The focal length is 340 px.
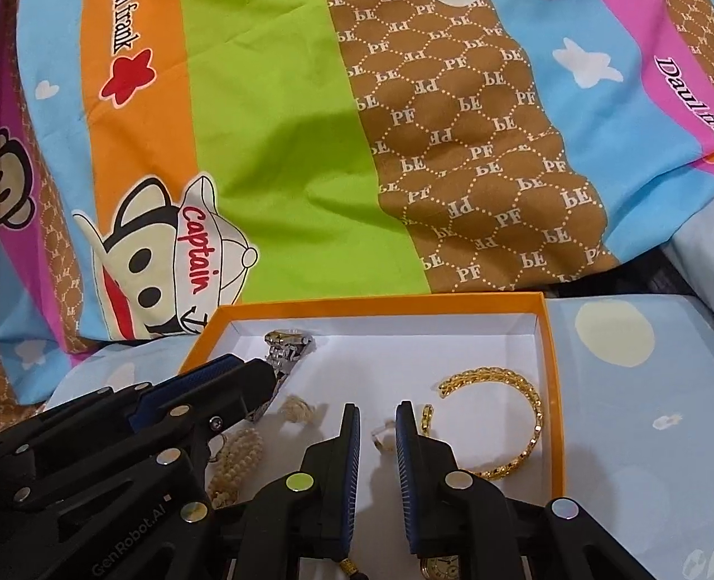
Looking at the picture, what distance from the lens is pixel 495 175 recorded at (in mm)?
205

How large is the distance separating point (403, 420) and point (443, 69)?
24.4 cm

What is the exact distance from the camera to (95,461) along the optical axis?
0.206ft

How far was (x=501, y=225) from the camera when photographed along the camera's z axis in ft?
0.686

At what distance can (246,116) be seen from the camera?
25.3cm

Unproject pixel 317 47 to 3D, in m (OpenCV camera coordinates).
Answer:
(-0.035, -0.201, 0.233)

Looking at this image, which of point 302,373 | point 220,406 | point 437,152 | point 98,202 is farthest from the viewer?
point 98,202

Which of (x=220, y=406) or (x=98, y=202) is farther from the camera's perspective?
(x=98, y=202)

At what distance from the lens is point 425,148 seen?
24.1 centimetres

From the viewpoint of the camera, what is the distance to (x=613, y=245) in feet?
0.581

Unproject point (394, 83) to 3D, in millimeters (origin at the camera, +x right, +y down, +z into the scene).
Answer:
(25, -155, 225)

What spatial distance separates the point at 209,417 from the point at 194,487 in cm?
3.5

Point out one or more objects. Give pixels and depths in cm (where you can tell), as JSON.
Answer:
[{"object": "blue dotted sheet", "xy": [683, 457]}, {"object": "striped monkey-print blanket", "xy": [292, 151], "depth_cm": 25.6}]

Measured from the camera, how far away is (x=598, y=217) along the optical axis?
16.9 centimetres

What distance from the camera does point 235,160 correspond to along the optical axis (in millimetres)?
263

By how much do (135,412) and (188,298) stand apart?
0.651ft

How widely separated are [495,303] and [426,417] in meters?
0.068

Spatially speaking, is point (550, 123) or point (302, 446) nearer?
point (302, 446)
